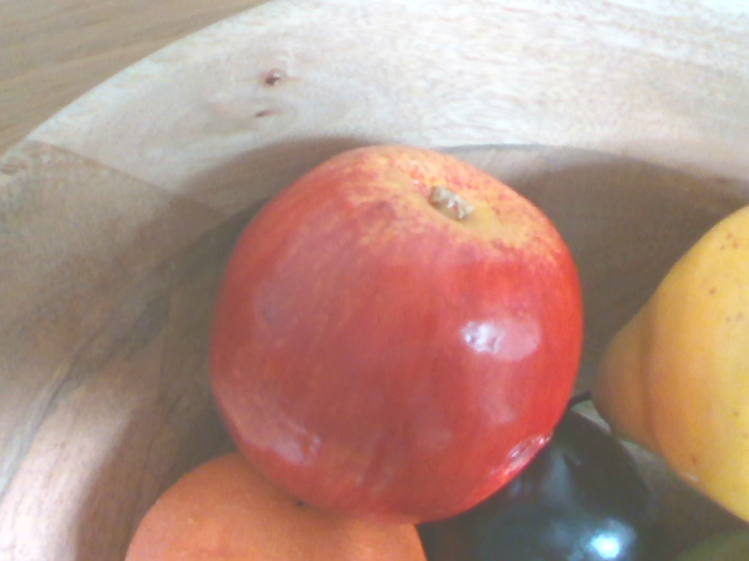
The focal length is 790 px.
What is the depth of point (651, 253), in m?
0.19
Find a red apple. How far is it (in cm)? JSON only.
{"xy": [394, 354], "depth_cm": 13.6}
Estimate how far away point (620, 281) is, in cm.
18.9
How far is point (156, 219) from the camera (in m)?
0.17
